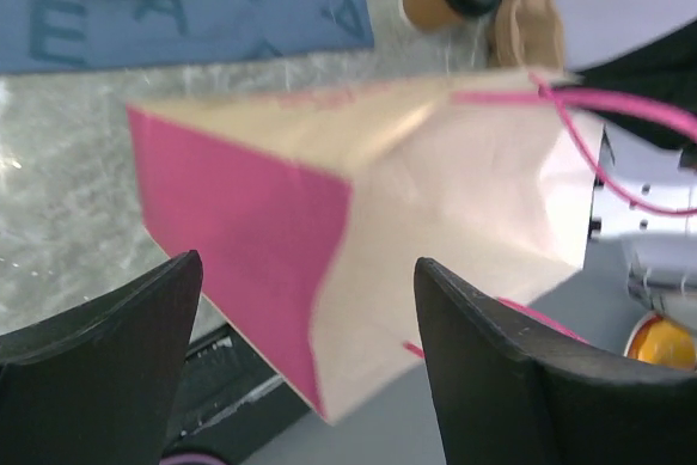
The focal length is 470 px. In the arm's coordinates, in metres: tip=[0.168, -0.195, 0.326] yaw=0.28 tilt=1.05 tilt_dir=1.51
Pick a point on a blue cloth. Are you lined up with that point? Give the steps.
Blue cloth: pixel (19, 13)
Spot straight below the gripper: (144, 249)
Offset right in the image ≈ -0.106 m
Offset up in the image ≈ 0.191 m
Image right, in the arm's axes = (cos(yaw), sin(yaw)) = (cos(0.28), sin(0.28)) = (0.961, 0.276)
Image up, in the arm's axes = (-sin(yaw), cos(yaw)) = (-0.276, 0.961)
Move = offset right × image right + offset up × image up = -0.106 × (0.961, 0.276) + 0.191 × (-0.276, 0.961) = (-0.155, 0.154) m
Target = tip + move = (0.168, -0.195) + (-0.155, 0.154) = (0.013, -0.041) m
Distance to move = √((-0.155)² + 0.154²) = 0.218 m
Lined up (within 0.02 m)? 0.218 ≥ 0.02, so no
